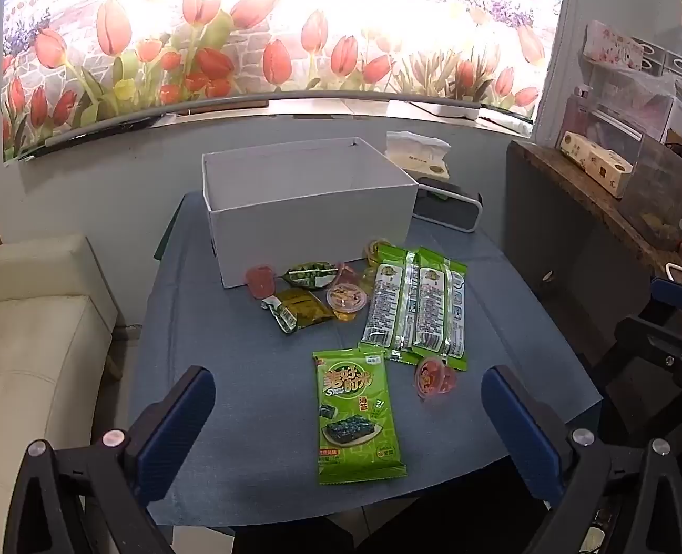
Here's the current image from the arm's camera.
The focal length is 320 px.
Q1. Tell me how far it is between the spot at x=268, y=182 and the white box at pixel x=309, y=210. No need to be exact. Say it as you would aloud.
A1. two hundred five millimetres

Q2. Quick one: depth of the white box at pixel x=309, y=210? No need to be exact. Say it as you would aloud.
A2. three hundred ninety-six millimetres

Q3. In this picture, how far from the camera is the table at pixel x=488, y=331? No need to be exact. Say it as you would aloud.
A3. three hundred ninety-six millimetres

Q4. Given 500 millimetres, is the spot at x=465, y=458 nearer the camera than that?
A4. yes

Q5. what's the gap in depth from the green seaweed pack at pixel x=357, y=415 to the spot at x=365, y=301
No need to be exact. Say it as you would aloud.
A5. ninety-five millimetres

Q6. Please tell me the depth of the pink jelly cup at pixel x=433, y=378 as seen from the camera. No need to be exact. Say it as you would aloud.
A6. three hundred sixteen millimetres

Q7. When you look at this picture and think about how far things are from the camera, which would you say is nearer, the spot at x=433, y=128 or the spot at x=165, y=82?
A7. the spot at x=165, y=82

